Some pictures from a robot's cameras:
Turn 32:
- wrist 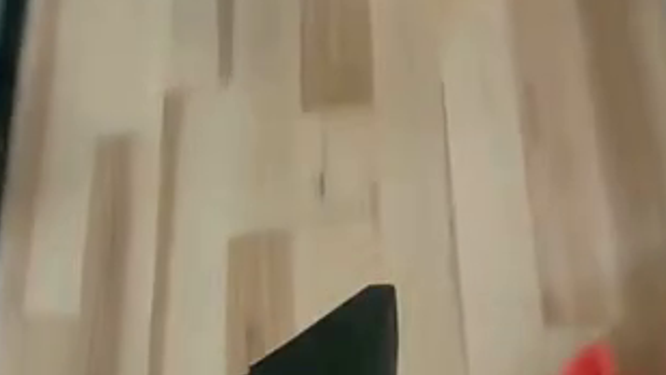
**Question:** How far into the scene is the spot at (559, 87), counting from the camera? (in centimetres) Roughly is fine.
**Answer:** Roughly 41 cm from the viewpoint.

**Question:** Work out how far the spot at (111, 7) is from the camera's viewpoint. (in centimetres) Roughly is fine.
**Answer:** 51 cm from the camera.

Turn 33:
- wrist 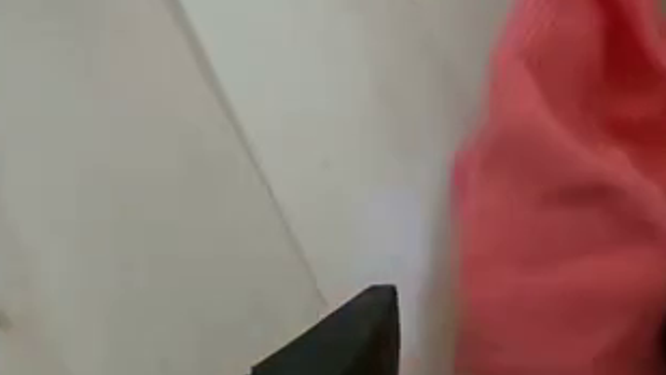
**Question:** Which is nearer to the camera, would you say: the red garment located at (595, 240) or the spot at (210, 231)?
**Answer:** That's the red garment located at (595, 240).

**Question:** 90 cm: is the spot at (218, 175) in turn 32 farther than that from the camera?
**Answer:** no

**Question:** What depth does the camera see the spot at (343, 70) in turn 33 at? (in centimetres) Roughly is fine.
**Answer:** Depth: 14 cm.

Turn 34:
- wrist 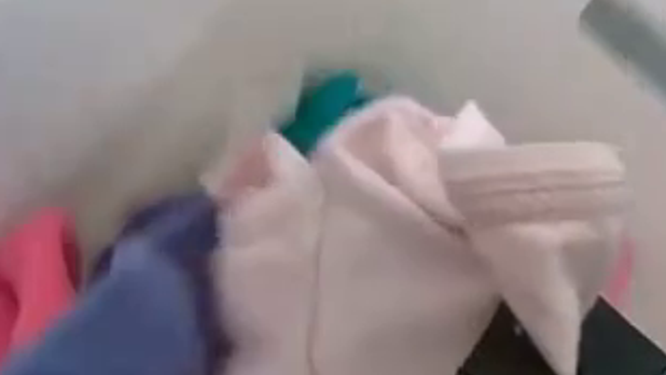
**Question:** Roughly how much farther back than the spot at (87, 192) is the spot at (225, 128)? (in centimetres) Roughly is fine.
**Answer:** 6 cm.

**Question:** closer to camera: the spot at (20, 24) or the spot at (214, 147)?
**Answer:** The spot at (20, 24) is nearer.

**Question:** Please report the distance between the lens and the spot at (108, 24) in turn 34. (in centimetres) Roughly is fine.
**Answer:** About 23 cm.

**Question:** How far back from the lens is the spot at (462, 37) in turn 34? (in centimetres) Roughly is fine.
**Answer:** 35 cm, roughly.

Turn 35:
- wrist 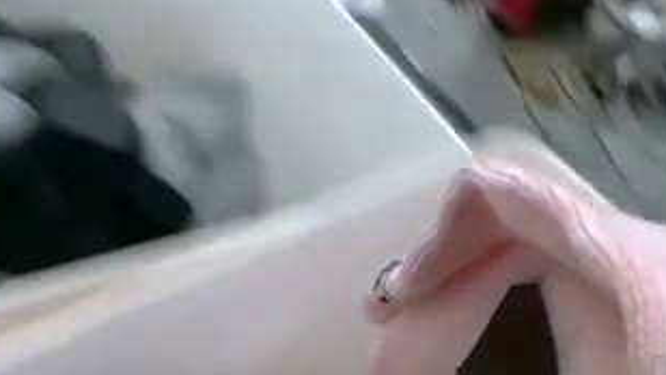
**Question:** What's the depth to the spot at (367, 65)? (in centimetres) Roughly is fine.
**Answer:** 42 cm, roughly.

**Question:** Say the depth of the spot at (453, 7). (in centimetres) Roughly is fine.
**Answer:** I'd estimate 280 cm.

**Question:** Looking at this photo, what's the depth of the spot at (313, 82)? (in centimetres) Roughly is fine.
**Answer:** About 47 cm from the camera.

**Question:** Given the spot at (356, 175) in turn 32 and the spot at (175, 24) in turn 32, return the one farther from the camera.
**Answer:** My answer is the spot at (175, 24) in turn 32.

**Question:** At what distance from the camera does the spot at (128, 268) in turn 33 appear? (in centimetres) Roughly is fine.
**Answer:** 13 cm.

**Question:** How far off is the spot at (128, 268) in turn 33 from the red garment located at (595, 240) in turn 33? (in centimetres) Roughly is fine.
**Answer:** Approximately 8 cm.

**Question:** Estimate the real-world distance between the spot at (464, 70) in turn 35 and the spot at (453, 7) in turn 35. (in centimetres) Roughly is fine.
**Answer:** Around 44 cm.

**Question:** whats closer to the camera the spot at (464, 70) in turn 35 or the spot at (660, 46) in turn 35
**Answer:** It's the spot at (464, 70) in turn 35.

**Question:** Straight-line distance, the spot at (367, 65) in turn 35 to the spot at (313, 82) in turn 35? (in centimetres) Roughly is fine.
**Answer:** It comes to 6 cm.

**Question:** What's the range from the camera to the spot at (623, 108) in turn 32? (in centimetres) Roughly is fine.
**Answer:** It's about 40 cm away.

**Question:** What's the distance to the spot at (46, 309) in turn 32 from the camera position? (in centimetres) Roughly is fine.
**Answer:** I'd say 44 cm.

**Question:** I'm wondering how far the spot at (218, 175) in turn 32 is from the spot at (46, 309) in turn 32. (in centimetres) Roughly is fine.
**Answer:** Approximately 12 cm.

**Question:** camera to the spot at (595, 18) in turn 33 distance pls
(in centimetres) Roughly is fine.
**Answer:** 11 cm, roughly.

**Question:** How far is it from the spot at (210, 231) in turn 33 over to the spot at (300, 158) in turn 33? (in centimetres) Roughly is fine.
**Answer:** I'd say 2 cm.

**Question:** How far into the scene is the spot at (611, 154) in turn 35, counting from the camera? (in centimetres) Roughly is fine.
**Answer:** Roughly 236 cm from the viewpoint.

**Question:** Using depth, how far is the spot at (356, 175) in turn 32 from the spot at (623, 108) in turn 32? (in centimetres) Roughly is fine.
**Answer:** I'd say 17 cm.

